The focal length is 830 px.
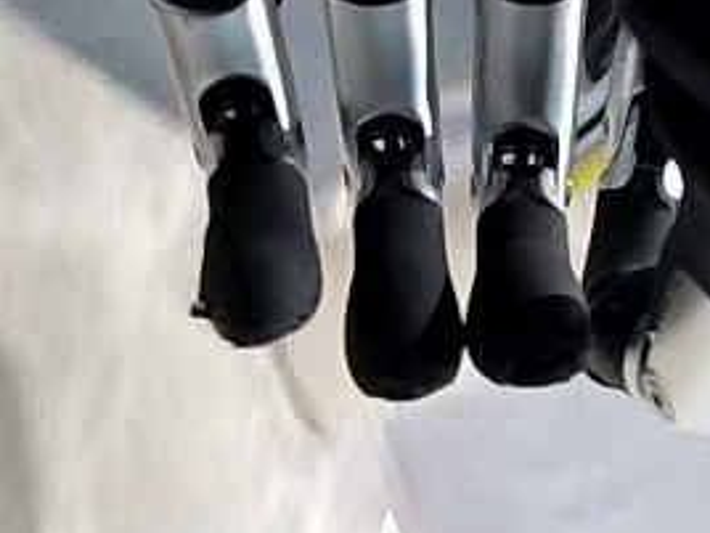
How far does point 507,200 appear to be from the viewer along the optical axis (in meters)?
0.145

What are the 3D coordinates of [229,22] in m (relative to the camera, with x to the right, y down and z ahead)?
(-0.019, -0.038, 0.134)

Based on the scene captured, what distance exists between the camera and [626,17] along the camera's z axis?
0.072m

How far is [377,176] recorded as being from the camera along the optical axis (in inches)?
5.91

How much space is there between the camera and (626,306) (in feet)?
0.444

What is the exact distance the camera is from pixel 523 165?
144mm

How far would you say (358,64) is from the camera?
142 mm

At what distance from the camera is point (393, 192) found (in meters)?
0.148

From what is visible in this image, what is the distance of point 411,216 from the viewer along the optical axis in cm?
14.6

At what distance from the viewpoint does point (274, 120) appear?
0.143 meters
